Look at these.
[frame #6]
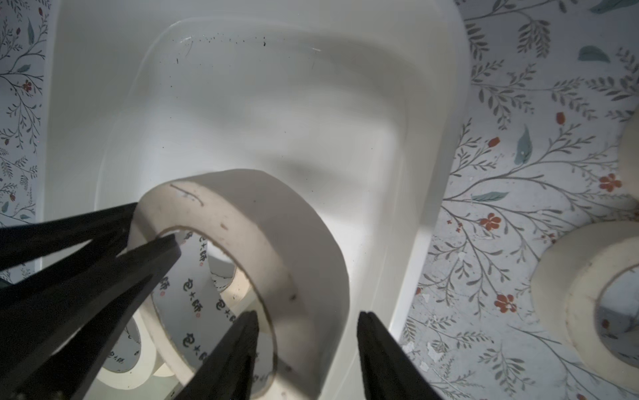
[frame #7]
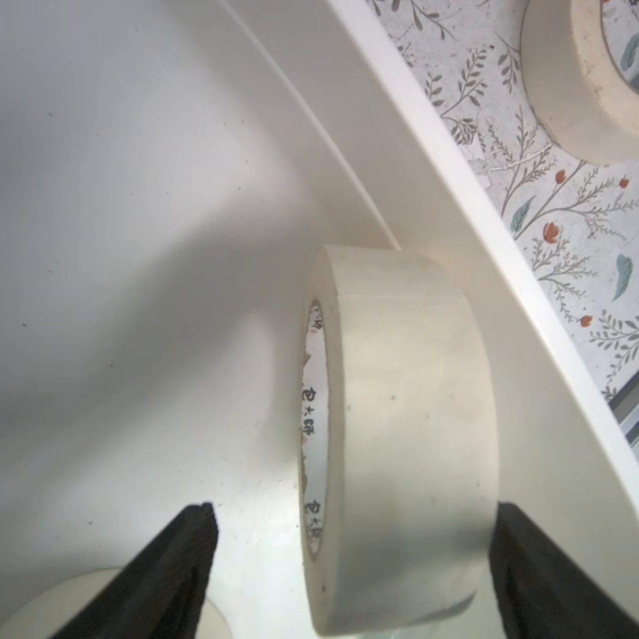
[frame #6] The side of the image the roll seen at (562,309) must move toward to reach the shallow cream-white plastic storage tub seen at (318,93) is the left.
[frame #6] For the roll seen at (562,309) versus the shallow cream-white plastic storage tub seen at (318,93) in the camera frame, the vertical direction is down.
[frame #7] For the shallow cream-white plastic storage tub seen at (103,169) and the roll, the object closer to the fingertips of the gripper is the shallow cream-white plastic storage tub.
